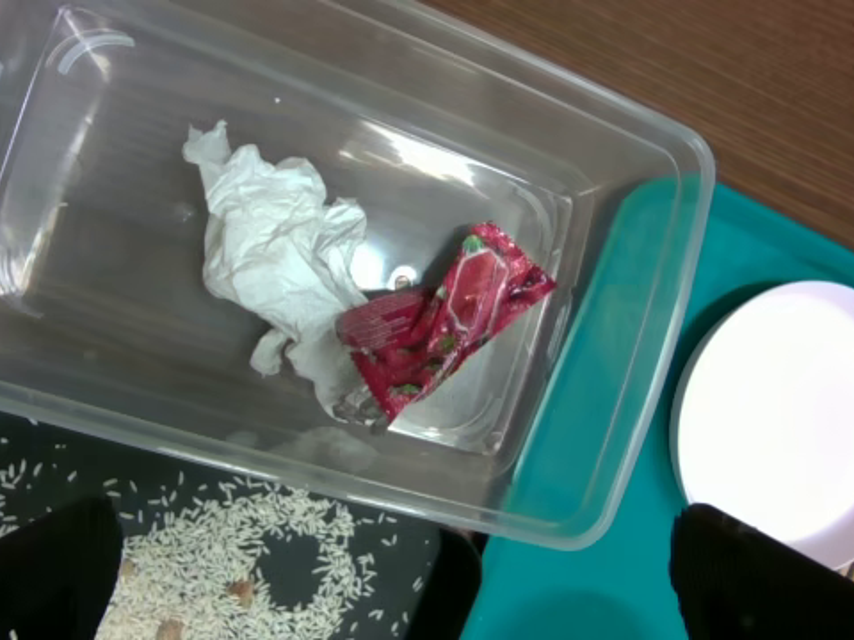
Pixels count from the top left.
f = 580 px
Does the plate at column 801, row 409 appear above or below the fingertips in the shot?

above

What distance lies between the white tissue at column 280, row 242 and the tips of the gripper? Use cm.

18.8 cm

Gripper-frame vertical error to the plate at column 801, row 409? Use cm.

down 14.4 cm

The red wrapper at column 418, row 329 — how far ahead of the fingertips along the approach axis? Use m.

0.191 m

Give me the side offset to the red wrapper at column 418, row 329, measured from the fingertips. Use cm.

right 1.1 cm

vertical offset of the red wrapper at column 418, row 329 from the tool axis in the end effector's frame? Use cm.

down 6.0 cm

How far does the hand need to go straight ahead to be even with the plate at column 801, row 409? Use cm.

24.1 cm

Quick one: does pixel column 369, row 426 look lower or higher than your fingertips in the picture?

higher

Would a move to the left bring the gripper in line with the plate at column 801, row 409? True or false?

false

